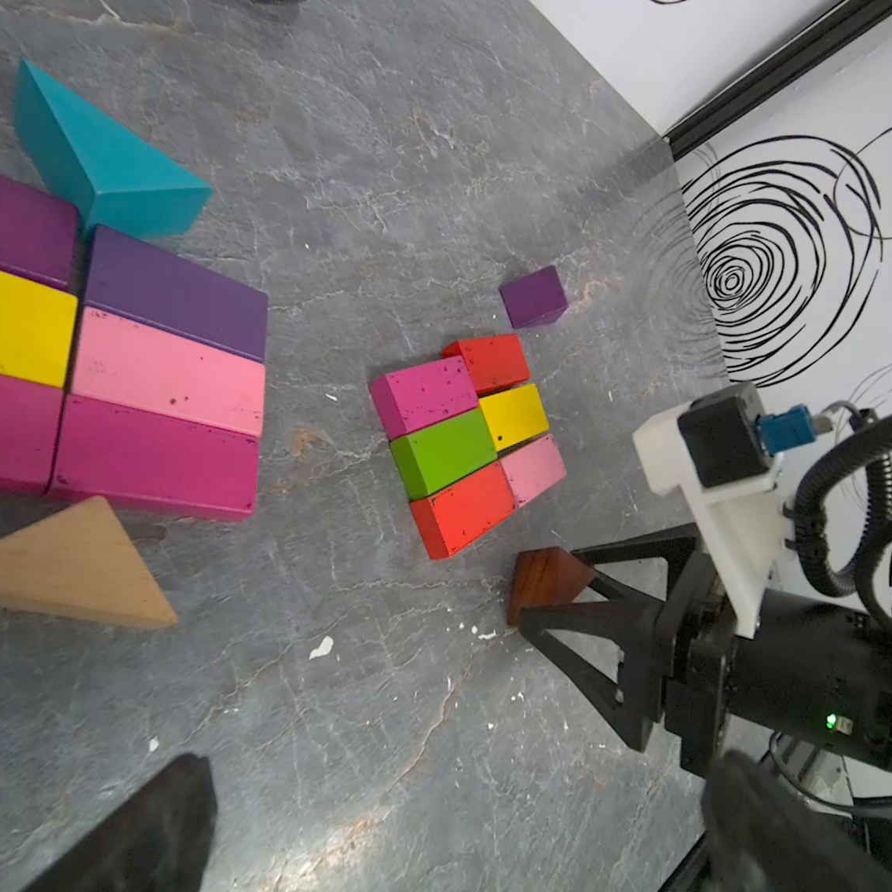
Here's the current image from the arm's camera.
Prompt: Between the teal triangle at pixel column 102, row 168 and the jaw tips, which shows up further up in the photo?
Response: the teal triangle at pixel column 102, row 168

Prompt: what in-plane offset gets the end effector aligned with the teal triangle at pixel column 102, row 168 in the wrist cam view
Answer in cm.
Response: left: 11 cm, up: 9 cm

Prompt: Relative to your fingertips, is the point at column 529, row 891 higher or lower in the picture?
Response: lower

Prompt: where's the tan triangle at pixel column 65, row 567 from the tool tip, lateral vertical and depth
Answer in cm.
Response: left: 10 cm, up: 1 cm, forward: 5 cm

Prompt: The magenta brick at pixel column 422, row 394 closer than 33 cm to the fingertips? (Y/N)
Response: Y

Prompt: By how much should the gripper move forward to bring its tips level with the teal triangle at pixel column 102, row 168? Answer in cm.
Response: 13 cm

